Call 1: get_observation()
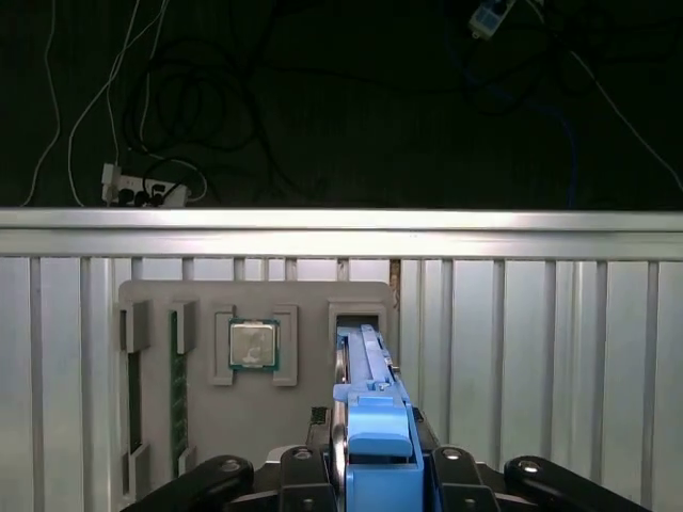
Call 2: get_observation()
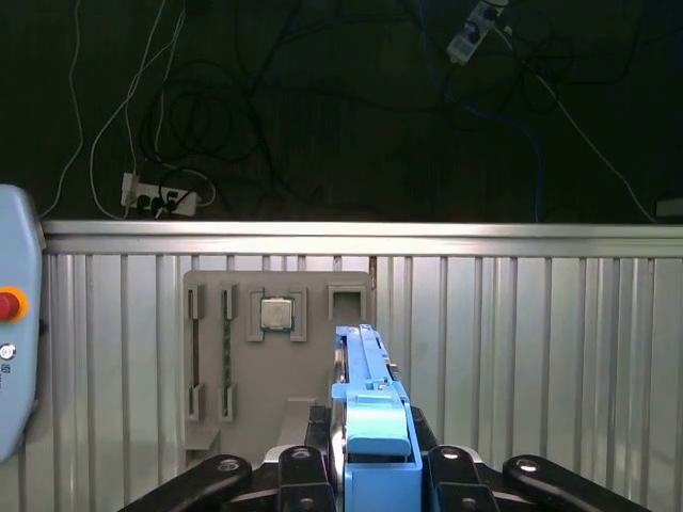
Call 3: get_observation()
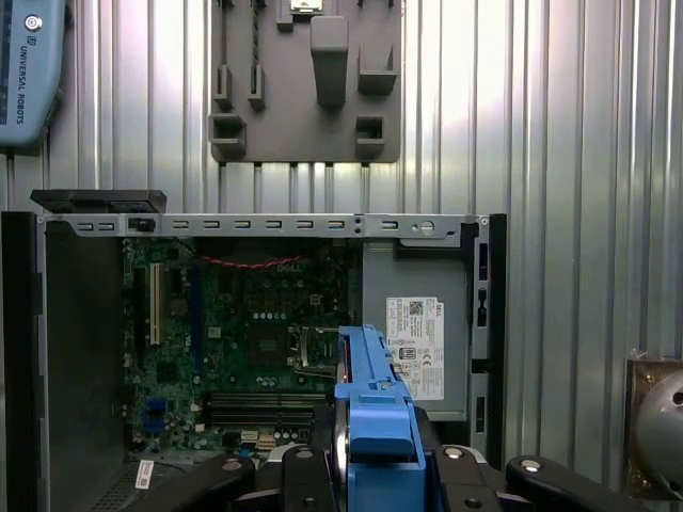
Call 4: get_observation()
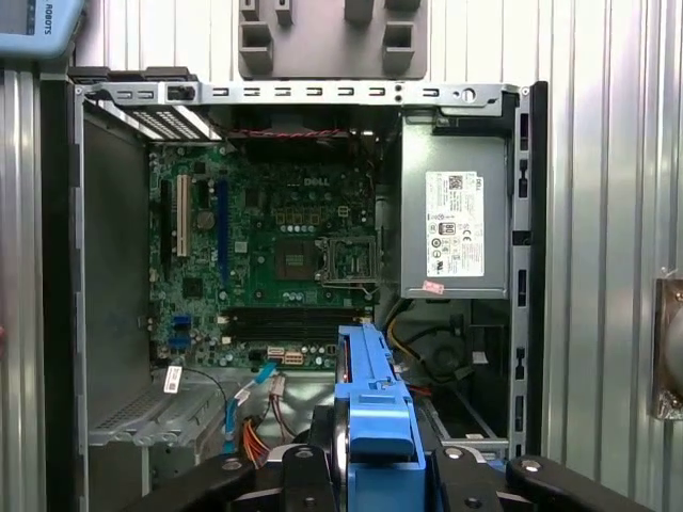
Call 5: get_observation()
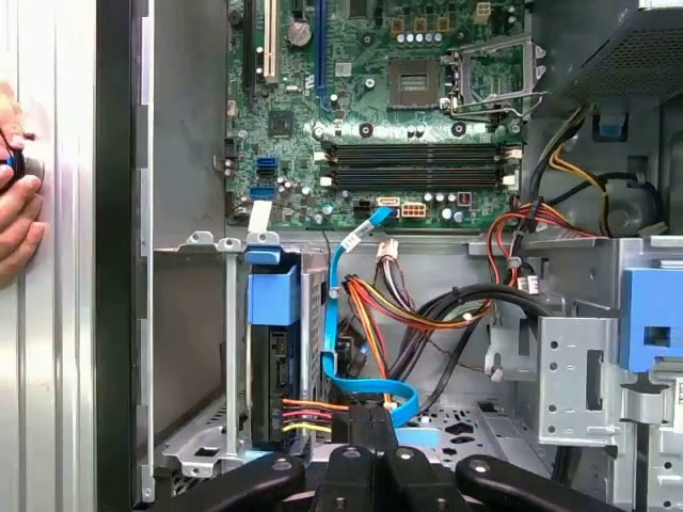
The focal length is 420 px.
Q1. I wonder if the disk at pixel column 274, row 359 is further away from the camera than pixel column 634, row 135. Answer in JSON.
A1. {"answer": false}

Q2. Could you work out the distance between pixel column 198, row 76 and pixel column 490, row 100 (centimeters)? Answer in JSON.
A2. {"answer_cm": 22.3}

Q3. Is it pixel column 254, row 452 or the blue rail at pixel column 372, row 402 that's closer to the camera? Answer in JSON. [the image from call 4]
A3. {"answer": "blue rail at pixel column 372, row 402"}

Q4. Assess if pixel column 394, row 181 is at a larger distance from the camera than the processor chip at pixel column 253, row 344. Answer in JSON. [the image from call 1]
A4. {"answer": true}

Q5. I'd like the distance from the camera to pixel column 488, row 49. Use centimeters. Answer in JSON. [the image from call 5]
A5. {"answer_cm": 32.6}

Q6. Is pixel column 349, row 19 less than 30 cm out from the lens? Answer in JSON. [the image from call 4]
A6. {"answer": false}

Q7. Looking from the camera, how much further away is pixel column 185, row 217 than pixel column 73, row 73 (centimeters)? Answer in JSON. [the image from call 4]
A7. {"answer_cm": 12.6}

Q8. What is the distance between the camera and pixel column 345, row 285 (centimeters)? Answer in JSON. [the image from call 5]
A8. {"answer_cm": 32.6}

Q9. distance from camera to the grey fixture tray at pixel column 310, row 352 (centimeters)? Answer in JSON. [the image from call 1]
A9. {"answer_cm": 31.6}

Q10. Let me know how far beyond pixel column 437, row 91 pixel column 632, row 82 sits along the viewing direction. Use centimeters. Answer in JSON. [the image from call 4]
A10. {"answer_cm": 17.2}

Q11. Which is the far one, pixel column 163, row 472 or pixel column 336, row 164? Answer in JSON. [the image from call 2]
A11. {"answer": "pixel column 336, row 164"}

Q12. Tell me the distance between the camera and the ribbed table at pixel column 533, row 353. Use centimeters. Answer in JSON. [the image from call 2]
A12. {"answer_cm": 48.0}

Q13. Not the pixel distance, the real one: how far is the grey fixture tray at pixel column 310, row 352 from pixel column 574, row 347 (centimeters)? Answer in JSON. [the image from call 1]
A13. {"answer_cm": 20.4}

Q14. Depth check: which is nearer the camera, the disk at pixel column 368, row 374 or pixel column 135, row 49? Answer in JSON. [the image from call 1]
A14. {"answer": "disk at pixel column 368, row 374"}

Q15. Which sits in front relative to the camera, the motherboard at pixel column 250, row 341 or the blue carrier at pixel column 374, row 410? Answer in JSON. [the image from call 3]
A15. {"answer": "blue carrier"}

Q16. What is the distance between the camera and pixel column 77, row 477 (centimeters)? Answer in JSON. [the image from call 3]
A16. {"answer_cm": 36.6}

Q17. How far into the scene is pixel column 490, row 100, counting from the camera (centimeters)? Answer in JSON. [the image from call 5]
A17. {"answer_cm": 32.2}

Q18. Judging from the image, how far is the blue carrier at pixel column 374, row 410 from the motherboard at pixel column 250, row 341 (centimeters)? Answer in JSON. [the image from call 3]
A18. {"answer_cm": 35.0}

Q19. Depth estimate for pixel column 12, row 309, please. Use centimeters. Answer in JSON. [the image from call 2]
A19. {"answer_cm": 42.4}

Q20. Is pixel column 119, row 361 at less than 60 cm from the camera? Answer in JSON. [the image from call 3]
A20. {"answer": true}

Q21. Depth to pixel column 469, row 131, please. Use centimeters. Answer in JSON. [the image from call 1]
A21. {"answer_cm": 115.0}

